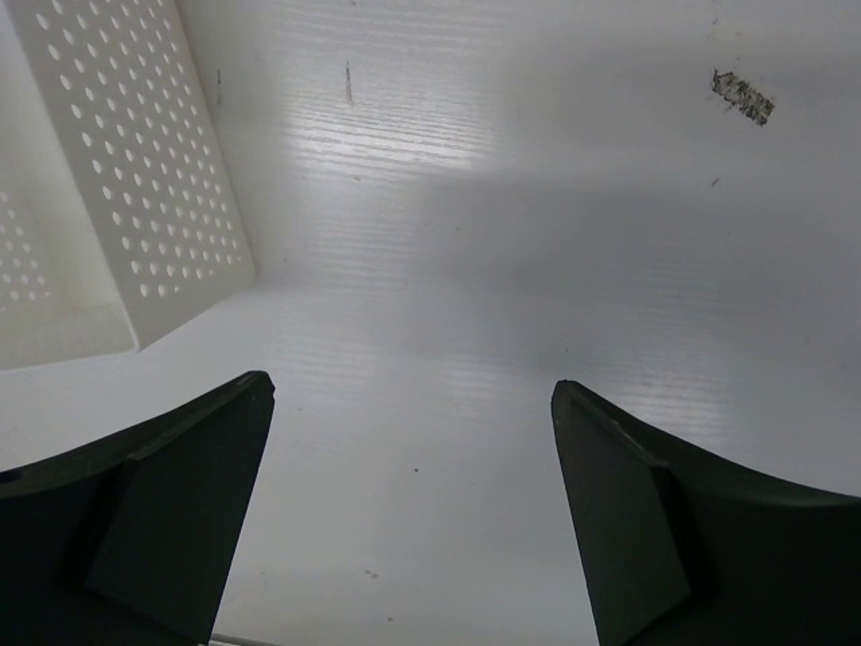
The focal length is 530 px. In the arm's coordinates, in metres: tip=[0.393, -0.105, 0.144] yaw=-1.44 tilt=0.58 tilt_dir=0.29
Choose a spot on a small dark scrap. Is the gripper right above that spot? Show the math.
Small dark scrap: pixel (728, 86)
Where the gripper would land: (447, 283)
Gap right in the picture ~ 0.121 m
Gap up in the picture ~ 0.092 m
Picture right, in the arm's axes = (cos(yaw), sin(yaw)) = (cos(-1.44), sin(-1.44)) = (0.130, -0.991)
Picture up, in the arm's axes = (-sin(yaw), cos(yaw)) = (0.991, 0.130)
Move = gap right * picture right + gap up * picture up = 0.121 * (0.130, -0.991) + 0.092 * (0.991, 0.130) = (0.107, -0.108) m
Target = tip + move = (0.393, -0.105) + (0.107, -0.108) = (0.500, -0.213) m
Length of the move = sqrt(0.107**2 + (-0.108)**2) = 0.152 m
Lined up (within 0.02 m)? 0.152 >= 0.02, so no
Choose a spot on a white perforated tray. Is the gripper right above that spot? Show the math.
White perforated tray: pixel (124, 242)
Where the gripper would land: (447, 283)
Gap right in the picture ~ -0.113 m
Gap up in the picture ~ 0.032 m
Picture right, in the arm's axes = (cos(yaw), sin(yaw)) = (cos(-1.44), sin(-1.44)) = (0.130, -0.991)
Picture up, in the arm's axes = (-sin(yaw), cos(yaw)) = (0.991, 0.130)
Move = gap right * picture right + gap up * picture up = -0.113 * (0.130, -0.991) + 0.032 * (0.991, 0.130) = (0.017, 0.116) m
Target = tip + move = (0.393, -0.105) + (0.017, 0.116) = (0.410, 0.011) m
Length of the move = sqrt(0.017**2 + 0.116**2) = 0.117 m
Lined up (within 0.02 m)? 0.117 >= 0.02, so no
